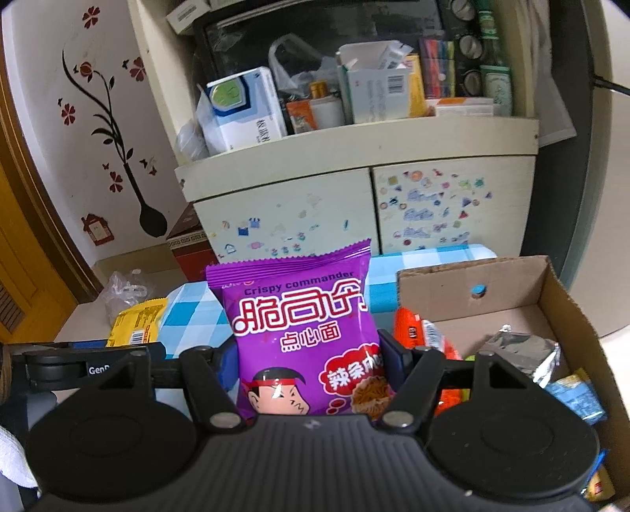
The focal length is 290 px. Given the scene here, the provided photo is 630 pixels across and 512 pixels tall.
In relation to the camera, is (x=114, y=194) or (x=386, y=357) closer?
(x=386, y=357)

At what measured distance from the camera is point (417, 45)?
31.8 cm

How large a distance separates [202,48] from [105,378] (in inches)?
18.09

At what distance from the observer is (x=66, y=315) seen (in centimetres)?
100.4

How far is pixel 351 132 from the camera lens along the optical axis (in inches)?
13.24

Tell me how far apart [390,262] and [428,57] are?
31.8 cm

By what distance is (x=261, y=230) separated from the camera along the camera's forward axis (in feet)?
1.411

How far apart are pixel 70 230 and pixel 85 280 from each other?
236 millimetres

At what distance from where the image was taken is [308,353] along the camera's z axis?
4.45 inches

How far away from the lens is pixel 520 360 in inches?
7.72

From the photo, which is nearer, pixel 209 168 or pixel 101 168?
pixel 209 168

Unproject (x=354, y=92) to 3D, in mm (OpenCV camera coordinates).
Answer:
(51, -204, 301)

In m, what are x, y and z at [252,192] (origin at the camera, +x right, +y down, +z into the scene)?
(-0.081, -0.100, 0.394)

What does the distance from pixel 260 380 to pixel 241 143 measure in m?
0.349

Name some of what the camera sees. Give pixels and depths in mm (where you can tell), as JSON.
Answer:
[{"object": "orange packet", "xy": [414, 331], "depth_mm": 216}, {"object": "cardboard box", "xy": [567, 307]}, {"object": "cream cabinet", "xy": [354, 213], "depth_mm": 404}, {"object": "purple noodle-snack bag", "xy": [303, 331], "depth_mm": 117}, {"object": "crumpled silver wrapper", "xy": [524, 355], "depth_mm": 199}, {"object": "light-blue packet", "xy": [579, 398]}]

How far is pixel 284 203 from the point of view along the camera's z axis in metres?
0.402

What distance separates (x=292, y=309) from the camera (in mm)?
121

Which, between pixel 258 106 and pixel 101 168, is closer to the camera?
pixel 258 106
